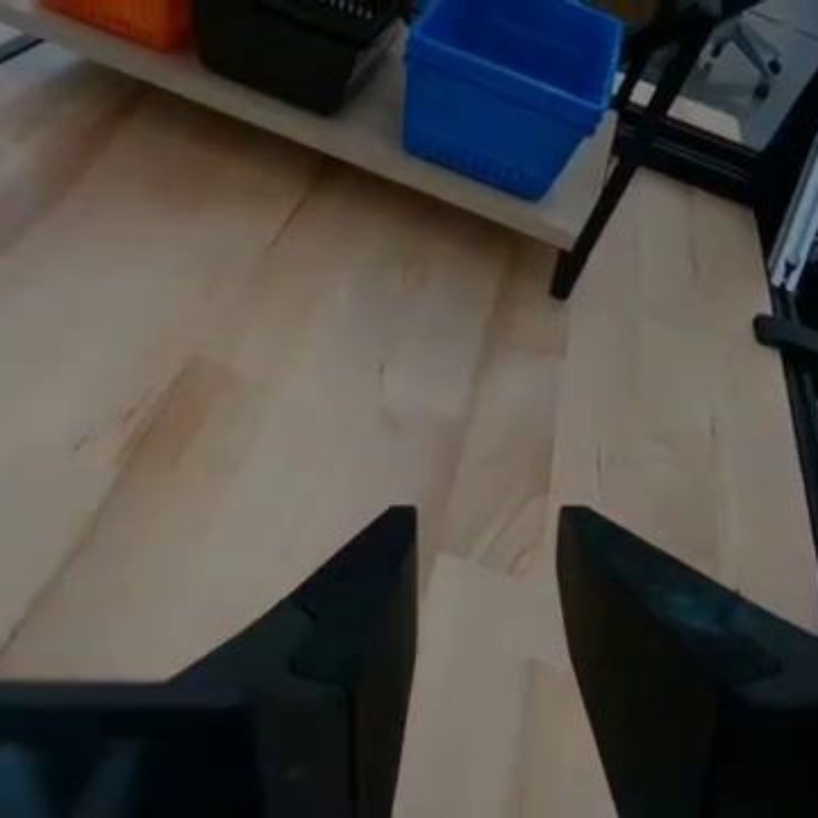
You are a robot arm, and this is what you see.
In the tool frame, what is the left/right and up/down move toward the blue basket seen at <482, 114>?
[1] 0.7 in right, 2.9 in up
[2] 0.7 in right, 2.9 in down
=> [1] 0.7 in right, 2.9 in up
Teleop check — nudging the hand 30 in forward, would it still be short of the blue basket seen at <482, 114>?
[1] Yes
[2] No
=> [2] No
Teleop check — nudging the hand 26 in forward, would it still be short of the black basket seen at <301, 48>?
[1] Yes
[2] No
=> [2] No
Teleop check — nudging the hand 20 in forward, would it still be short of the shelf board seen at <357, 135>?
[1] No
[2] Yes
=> [1] No
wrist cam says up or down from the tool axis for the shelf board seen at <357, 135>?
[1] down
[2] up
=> [2] up
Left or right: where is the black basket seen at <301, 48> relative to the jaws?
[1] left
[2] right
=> [1] left
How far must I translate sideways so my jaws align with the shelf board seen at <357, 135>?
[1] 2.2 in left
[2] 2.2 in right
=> [1] 2.2 in left
